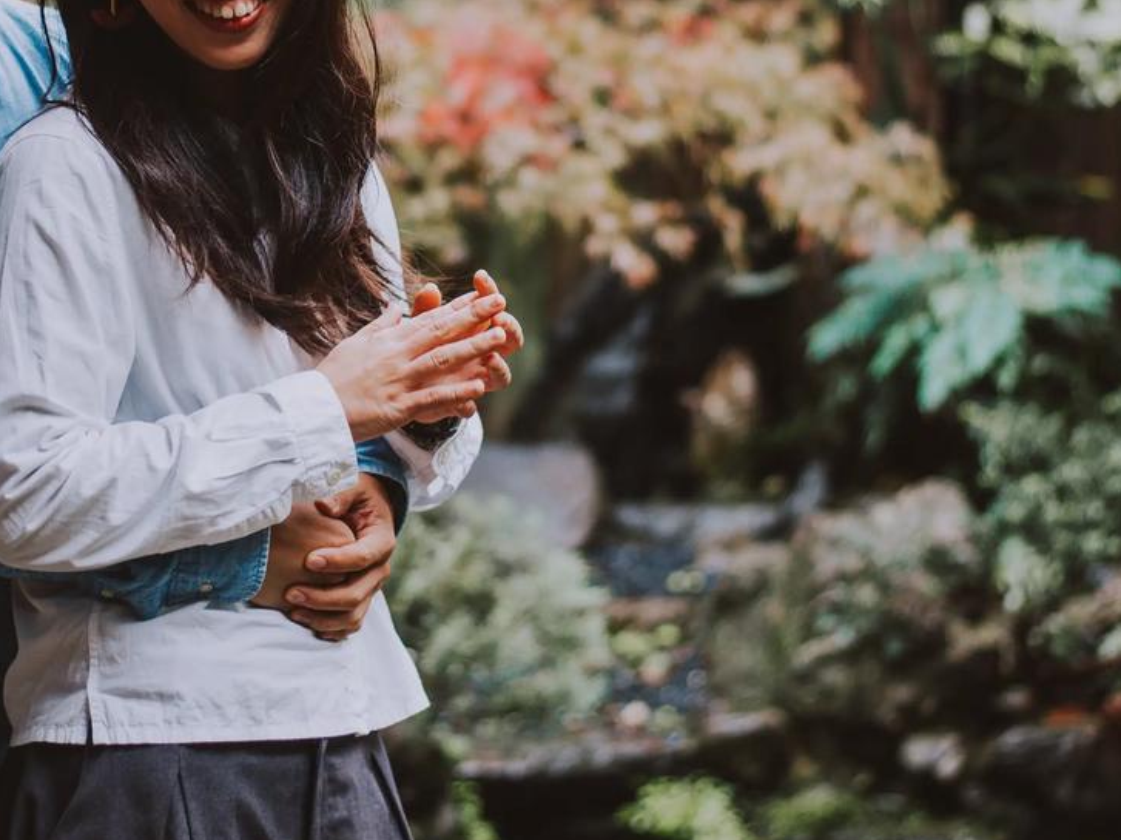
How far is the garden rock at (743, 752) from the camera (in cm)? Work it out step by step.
Opposite edges: (694, 754), (794, 753)
Real size: about 27.9 cm
Size in pixels = sqrt((794 - 694)^2 + (754 - 753)^2) = 100 px
Focal length: about 2310 px
Distance = focal length * real size / size in pixels = 2310 * 27.9 / 100 = 644.5 cm
